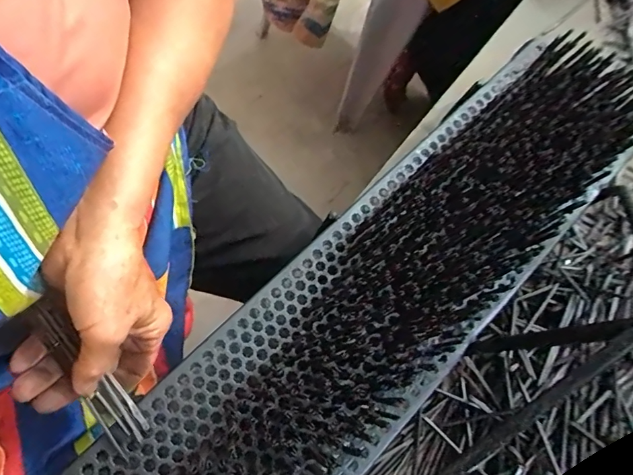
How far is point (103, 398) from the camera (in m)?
0.286
